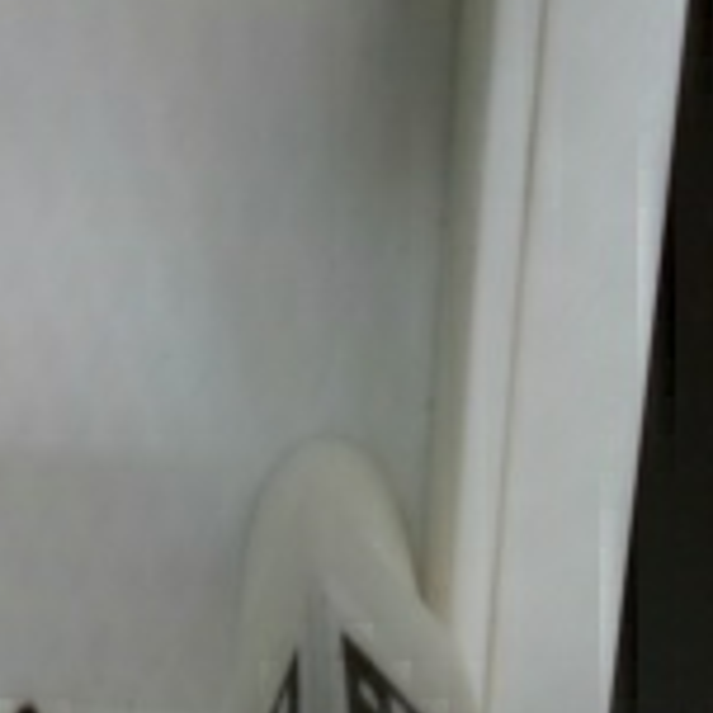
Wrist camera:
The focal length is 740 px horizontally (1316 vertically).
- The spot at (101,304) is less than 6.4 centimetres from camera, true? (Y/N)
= N.
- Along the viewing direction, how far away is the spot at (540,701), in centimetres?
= 13.0
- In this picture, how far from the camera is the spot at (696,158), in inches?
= 5.8
